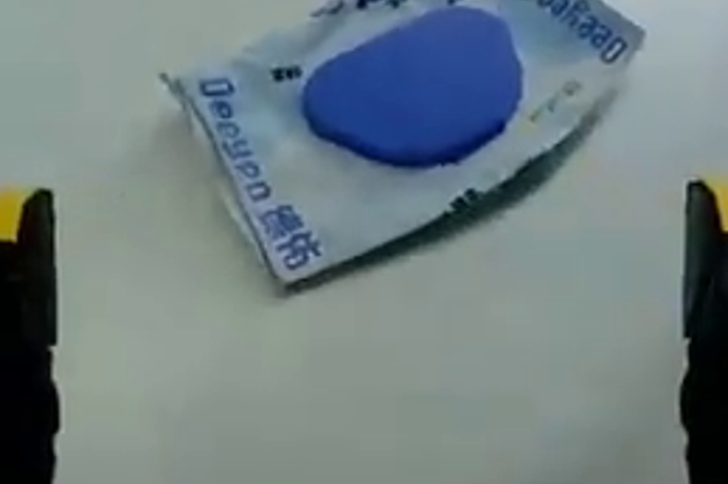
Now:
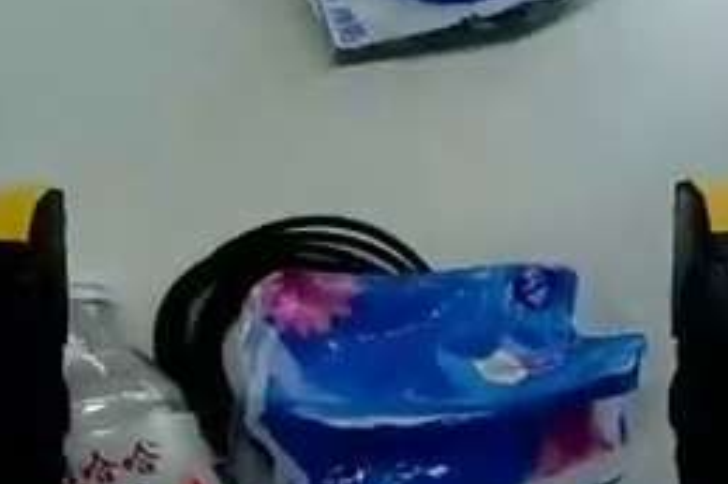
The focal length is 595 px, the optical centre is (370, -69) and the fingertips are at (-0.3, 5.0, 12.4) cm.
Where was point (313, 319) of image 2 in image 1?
out of view
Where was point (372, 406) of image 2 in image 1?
out of view
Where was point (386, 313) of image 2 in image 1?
out of view
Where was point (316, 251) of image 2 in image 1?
out of view
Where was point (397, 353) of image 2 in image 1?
out of view
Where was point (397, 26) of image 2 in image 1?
[362, 229]
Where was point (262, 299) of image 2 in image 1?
out of view
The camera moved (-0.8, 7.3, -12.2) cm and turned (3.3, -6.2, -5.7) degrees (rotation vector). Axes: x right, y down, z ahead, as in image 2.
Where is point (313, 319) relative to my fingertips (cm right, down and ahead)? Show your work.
Match in image 1: out of view, so can't triangulate
Estimated depth: about 16.9 cm
Right of the camera: about -1.9 cm
Down from the camera: about 13.1 cm
From the fingertips = (right, down, depth) - fingertips = (-1.9, 13.1, 16.9) - (-0.3, 5.0, 12.4) = (-1.6, 8.1, 4.5) cm
Would closing now pinch that exact spot? no
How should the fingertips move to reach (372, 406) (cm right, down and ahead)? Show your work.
Match in image 1: out of view, so can't triangulate
Estimated depth: about 13.0 cm
Right of the camera: about 0.1 cm
Down from the camera: about 13.6 cm
From the fingertips = (right, down, depth) - fingertips = (0.1, 13.6, 13.0) - (-0.3, 5.0, 12.4) = (0.4, 8.6, 0.6) cm
Would closing now pinch that exact spot? no
